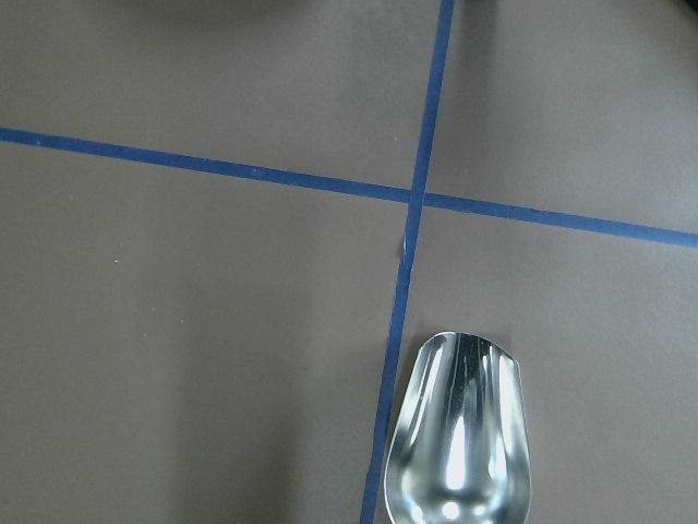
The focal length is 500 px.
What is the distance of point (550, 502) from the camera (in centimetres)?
37.0

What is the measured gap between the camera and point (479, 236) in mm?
376

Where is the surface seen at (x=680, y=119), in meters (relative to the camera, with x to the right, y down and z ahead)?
(0.247, -0.106, 0.377)

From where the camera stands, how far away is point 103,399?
374mm

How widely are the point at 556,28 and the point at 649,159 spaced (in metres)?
0.120

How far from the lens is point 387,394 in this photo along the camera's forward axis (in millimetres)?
373

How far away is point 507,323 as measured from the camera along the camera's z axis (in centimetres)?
37.4

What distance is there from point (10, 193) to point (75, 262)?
0.073m

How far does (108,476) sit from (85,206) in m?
0.201

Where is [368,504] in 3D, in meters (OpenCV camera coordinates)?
(0.013, 0.180, 0.370)

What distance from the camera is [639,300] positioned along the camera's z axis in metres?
0.374

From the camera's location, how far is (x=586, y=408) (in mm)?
372

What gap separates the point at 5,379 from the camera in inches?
14.77

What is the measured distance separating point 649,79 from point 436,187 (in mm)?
180

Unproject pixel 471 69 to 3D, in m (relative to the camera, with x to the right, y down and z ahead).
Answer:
(0.091, -0.144, 0.379)

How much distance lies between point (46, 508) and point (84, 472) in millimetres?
39

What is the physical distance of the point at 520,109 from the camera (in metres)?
0.378

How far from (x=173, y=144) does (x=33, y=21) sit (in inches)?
5.74
